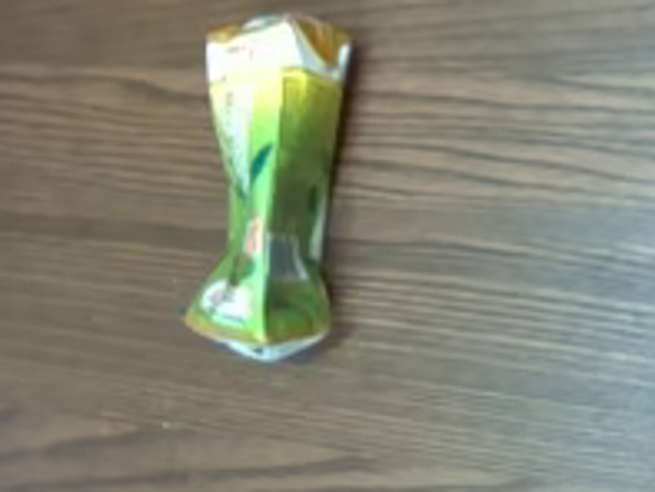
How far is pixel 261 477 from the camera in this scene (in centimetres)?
49.2

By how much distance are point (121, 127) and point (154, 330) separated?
0.319 feet

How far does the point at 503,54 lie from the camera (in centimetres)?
44.7

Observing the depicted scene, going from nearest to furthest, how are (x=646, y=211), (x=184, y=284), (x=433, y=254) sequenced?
(x=646, y=211)
(x=433, y=254)
(x=184, y=284)

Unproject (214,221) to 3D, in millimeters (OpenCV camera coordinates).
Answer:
(-49, -12, 507)

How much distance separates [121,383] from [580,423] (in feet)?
0.708

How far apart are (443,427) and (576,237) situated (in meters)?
0.096

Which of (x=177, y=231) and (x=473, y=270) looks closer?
(x=473, y=270)

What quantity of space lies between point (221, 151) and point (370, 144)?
7.5 cm

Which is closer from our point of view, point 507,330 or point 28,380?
point 507,330

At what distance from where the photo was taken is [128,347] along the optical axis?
20.65 inches

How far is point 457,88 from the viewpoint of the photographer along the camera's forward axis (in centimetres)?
45.6

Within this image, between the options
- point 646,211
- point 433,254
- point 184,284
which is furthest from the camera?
point 184,284

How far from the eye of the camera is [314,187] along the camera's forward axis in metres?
0.463

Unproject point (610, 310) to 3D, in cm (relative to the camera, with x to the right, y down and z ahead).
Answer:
(11.3, 2.6, 42.4)

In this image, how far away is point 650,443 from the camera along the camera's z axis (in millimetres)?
415

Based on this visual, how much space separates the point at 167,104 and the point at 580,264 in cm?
21.1

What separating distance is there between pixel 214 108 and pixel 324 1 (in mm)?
70

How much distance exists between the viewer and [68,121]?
54.6cm

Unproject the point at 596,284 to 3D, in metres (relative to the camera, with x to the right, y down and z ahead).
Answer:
(0.109, 0.016, 0.427)

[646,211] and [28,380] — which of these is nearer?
[646,211]

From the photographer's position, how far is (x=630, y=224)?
0.421 m

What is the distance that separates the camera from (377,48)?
1.554ft
